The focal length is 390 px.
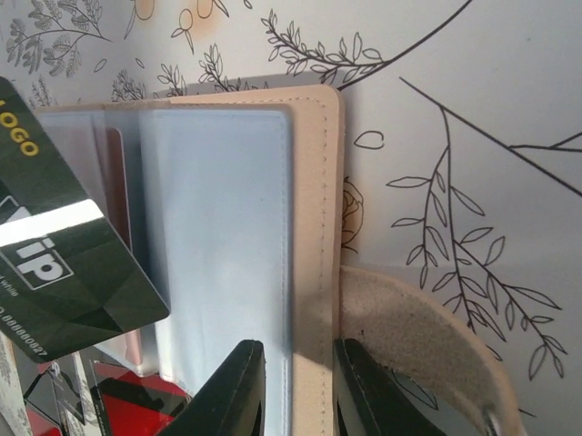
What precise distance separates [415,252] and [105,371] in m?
0.185

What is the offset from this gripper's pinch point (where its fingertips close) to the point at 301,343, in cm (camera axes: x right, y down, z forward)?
(-0.1, -0.3, 0.3)

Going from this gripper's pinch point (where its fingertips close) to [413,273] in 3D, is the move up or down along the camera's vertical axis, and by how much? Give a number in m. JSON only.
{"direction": "up", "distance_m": 0.023}

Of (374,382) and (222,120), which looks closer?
(374,382)

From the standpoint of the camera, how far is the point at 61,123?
0.458 feet

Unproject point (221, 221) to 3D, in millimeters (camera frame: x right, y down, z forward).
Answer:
(-19, 1, 107)

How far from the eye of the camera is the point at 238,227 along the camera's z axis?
0.339ft

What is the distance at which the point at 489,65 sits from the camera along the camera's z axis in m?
0.066

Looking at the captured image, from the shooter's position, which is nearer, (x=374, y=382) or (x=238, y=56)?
(x=374, y=382)

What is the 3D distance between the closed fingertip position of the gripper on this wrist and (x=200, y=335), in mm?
44

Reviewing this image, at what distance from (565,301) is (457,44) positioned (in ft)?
0.157

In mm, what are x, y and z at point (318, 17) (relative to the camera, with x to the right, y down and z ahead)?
(6, -44, 85)

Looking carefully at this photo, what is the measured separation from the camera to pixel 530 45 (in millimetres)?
61

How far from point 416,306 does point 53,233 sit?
0.345 ft

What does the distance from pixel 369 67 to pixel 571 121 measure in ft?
0.123

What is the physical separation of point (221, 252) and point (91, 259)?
45 millimetres

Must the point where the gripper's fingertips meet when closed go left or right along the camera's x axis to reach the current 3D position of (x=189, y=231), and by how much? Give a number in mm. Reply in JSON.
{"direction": "left", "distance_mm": 33}

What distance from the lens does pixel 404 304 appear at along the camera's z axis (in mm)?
82

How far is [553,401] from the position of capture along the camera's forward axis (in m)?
0.068

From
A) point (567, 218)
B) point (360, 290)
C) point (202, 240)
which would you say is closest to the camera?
point (567, 218)

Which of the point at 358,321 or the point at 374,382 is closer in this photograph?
the point at 374,382

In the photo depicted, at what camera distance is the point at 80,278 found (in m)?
0.126

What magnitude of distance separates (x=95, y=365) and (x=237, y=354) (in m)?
0.163

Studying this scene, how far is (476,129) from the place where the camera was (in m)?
0.069

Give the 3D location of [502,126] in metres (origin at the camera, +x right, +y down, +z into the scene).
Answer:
(0.036, -0.016, 0.066)

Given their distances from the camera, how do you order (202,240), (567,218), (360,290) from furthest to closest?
(202,240) → (360,290) → (567,218)

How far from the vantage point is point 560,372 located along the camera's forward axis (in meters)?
0.067
